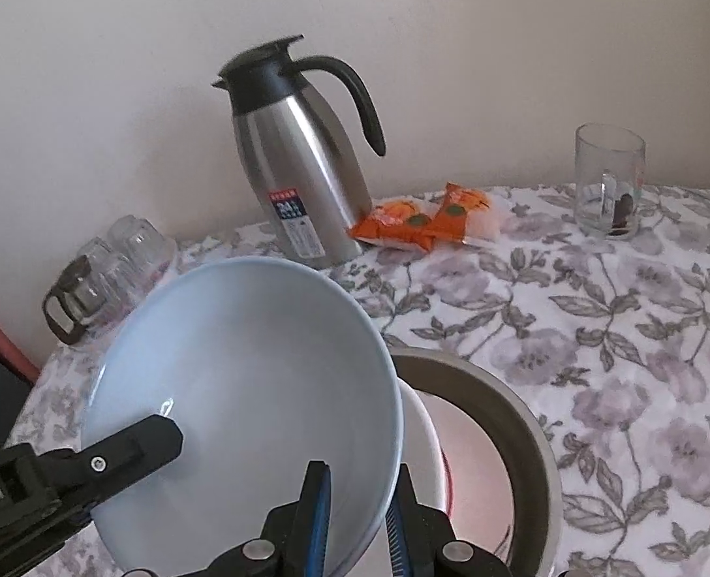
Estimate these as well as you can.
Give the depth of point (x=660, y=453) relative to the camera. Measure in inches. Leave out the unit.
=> 8.4
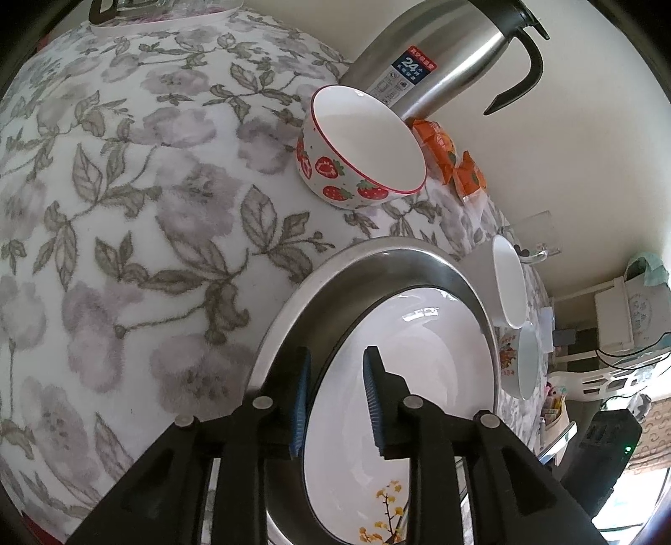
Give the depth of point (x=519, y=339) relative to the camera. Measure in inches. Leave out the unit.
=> 10.1
